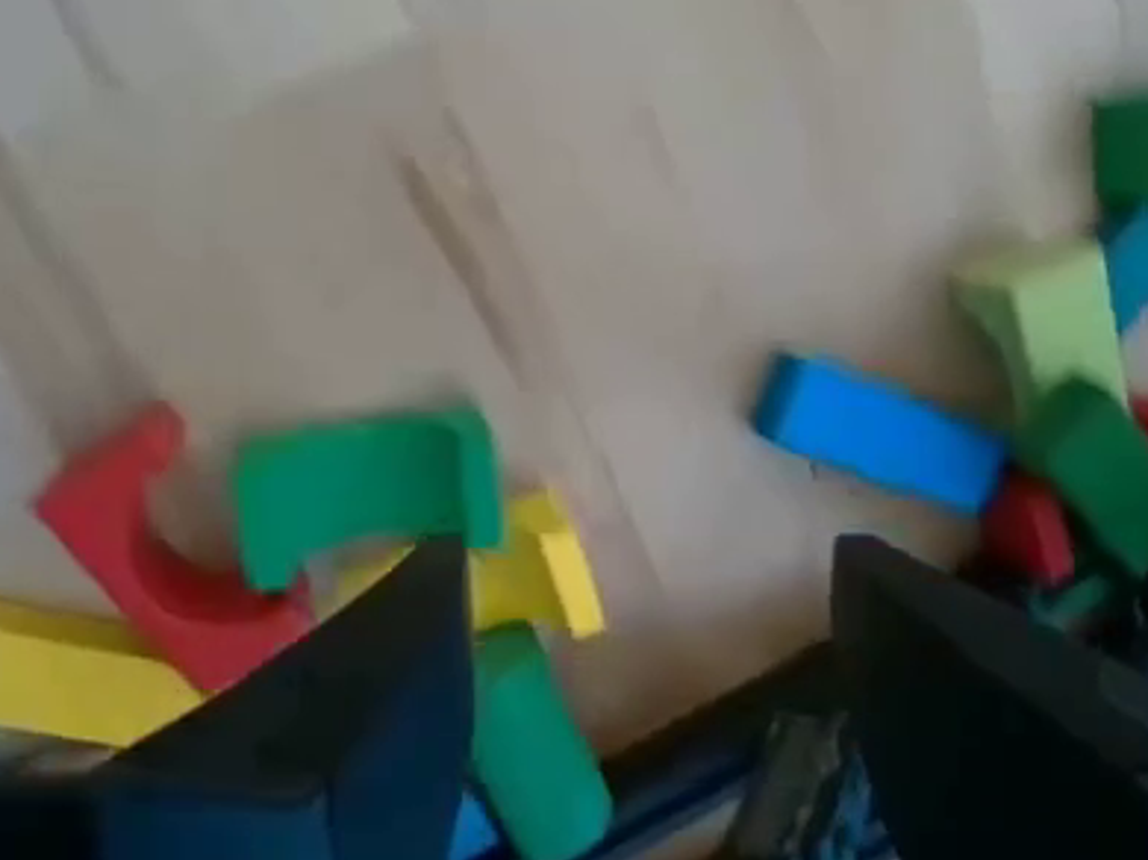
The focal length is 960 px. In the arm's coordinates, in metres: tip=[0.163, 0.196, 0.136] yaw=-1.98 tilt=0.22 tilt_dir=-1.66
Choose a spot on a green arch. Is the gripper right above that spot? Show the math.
Green arch: at (360, 487)
Going straight down, the gripper lands at: (511, 328)
Offset right in the picture ≈ -0.040 m
Offset up in the picture ≈ -0.034 m
Picture right, in the arm's axes = (cos(yaw), sin(yaw)) = (cos(-1.98), sin(-1.98)) = (-0.398, -0.917)
Picture up, in the arm's axes = (-sin(yaw), cos(yaw)) = (0.917, -0.398)
Move = offset right · picture right + offset up · picture up = -0.040 · (-0.398, -0.917) + (-0.034) · (0.917, -0.398) = (-0.015, 0.050) m
New position = tip + move = (0.163, 0.196) + (-0.015, 0.050) = (0.148, 0.246) m
Length of the move = √((-0.015)² + 0.050²) = 0.052 m
Lined up (within 0.02 m)? 0.052 ≥ 0.02, so no
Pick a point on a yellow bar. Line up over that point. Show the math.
Yellow bar: at (51, 670)
Going straight down, the gripper lands at: (511, 328)
Offset right in the picture ≈ -0.116 m
Offset up in the picture ≈ -0.074 m
Picture right, in the arm's axes = (cos(yaw), sin(yaw)) = (cos(-1.98), sin(-1.98)) = (-0.398, -0.917)
Picture up, in the arm's axes = (-sin(yaw), cos(yaw)) = (0.917, -0.398)
Move = offset right · picture right + offset up · picture up = -0.116 · (-0.398, -0.917) + (-0.074) · (0.917, -0.398) = (-0.022, 0.136) m
New position = tip + move = (0.163, 0.196) + (-0.022, 0.136) = (0.141, 0.332) m
Length of the move = √((-0.022)² + 0.136²) = 0.138 m
Lined up already (within 0.02 m)? 0.138 ≥ 0.02, so no
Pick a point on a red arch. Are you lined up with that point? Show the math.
Red arch: at (142, 552)
Going straight down, the gripper lands at: (511, 328)
Offset right in the picture ≈ -0.092 m
Offset up in the picture ≈ -0.045 m
Picture right, in the arm's axes = (cos(yaw), sin(yaw)) = (cos(-1.98), sin(-1.98)) = (-0.398, -0.917)
Picture up, in the arm's axes = (-sin(yaw), cos(yaw)) = (0.917, -0.398)
Move = offset right · picture right + offset up · picture up = -0.092 · (-0.398, -0.917) + (-0.045) · (0.917, -0.398) = (-0.005, 0.102) m
New position = tip + move = (0.163, 0.196) + (-0.005, 0.102) = (0.158, 0.298) m
Length of the move = √((-0.005)² + 0.102²) = 0.102 m
Lined up (within 0.02 m)? 0.102 ≥ 0.02, so no
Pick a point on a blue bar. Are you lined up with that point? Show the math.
Blue bar: at (875, 434)
Going straight down, the gripper lands at: (511, 328)
Offset right in the picture ≈ 0.100 m
Offset up in the picture ≈ -0.031 m
Picture right, in the arm's axes = (cos(yaw), sin(yaw)) = (cos(-1.98), sin(-1.98)) = (-0.398, -0.917)
Picture up, in the arm's axes = (-sin(yaw), cos(yaw)) = (0.917, -0.398)
Move = offset right · picture right + offset up · picture up = 0.100 · (-0.398, -0.917) + (-0.031) · (0.917, -0.398) = (-0.068, -0.079) m
New position = tip + move = (0.163, 0.196) + (-0.068, -0.079) = (0.095, 0.117) m
Length of the move = √((-0.068)² + (-0.079)²) = 0.104 m
Lined up (within 0.02 m)? 0.104 ≥ 0.02, so no
